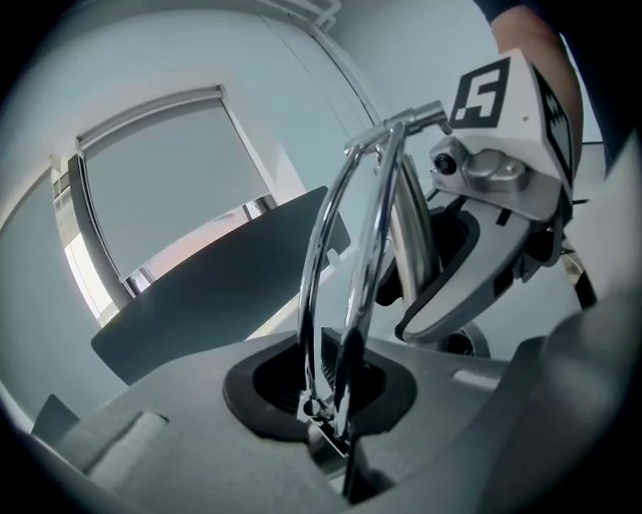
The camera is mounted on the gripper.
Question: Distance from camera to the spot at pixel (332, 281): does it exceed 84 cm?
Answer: No.

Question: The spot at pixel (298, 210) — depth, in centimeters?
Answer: Close to 43.3 cm.

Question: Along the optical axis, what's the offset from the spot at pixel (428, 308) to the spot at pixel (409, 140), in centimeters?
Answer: The spot at pixel (409, 140) sits 102.1 cm further back.

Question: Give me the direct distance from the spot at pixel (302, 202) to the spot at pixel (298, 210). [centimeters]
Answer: Roughly 3.2 cm in a straight line.

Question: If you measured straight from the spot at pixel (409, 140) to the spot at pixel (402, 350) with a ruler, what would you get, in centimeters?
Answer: roughly 172.7 cm

